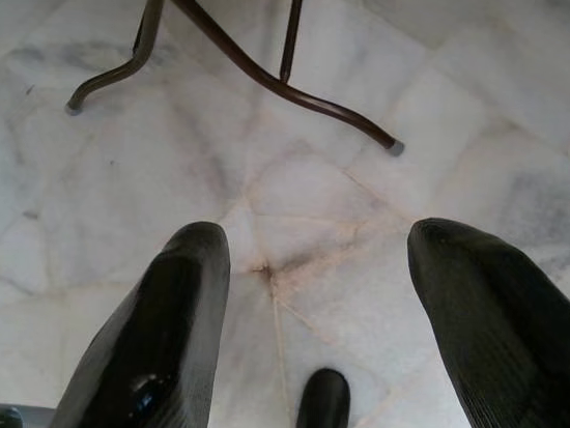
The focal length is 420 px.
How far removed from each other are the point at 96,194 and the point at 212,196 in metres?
0.23

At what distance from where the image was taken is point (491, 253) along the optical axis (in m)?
0.07

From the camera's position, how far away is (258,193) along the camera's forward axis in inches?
28.43

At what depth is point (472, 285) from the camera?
74 mm

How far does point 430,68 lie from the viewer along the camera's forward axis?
2.615ft

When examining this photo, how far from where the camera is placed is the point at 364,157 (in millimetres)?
724

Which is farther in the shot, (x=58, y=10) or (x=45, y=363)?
(x=58, y=10)

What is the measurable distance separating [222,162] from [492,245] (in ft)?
2.29

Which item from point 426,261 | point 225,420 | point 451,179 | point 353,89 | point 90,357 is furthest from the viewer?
point 353,89

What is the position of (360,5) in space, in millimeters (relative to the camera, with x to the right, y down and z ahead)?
(150, -419, 846)

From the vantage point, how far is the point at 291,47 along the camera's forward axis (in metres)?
0.65

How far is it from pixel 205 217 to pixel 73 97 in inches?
13.86

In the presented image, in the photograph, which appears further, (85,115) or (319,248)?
(85,115)

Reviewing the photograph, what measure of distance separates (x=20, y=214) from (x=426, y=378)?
766 millimetres

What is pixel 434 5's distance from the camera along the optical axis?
0.85m

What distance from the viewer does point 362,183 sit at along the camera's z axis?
27.94 inches

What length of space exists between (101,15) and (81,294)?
589mm

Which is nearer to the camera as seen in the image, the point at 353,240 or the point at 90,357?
the point at 90,357

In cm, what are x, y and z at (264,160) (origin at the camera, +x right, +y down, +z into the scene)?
(-3.7, -9.4, 74.0)

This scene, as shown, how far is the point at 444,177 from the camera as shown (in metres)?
0.70

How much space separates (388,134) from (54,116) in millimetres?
652

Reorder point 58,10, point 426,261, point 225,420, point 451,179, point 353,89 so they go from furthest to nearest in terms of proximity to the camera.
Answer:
point 58,10, point 353,89, point 451,179, point 225,420, point 426,261

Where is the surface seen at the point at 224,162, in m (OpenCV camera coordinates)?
(-0.110, -0.092, 0.749)
